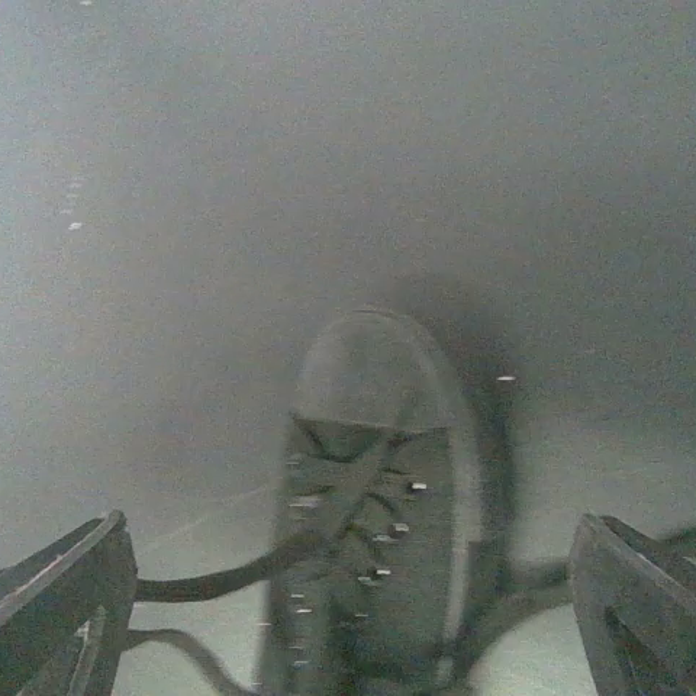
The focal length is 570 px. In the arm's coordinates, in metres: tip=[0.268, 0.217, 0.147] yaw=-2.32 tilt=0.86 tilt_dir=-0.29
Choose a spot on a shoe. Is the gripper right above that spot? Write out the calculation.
Shoe: at (364, 615)
Where the gripper would land: (522, 533)
Offset right in the image ~ -0.047 m
Offset up in the image ~ -0.026 m
Image right, in the arm's axes = (cos(yaw), sin(yaw)) = (cos(-2.32), sin(-2.32)) = (-0.681, -0.732)
Image up, in the arm's axes = (-sin(yaw), cos(yaw)) = (0.732, -0.681)
Move = offset right * image right + offset up * image up = -0.047 * (-0.681, -0.732) + (-0.026) * (0.732, -0.681) = (0.013, 0.052) m
Target = tip + move = (0.268, 0.217) + (0.013, 0.052) = (0.281, 0.269) m
Length of the move = sqrt(0.013**2 + 0.052**2) = 0.054 m
Lined up (within 0.02 m)? 0.054 >= 0.02, so no
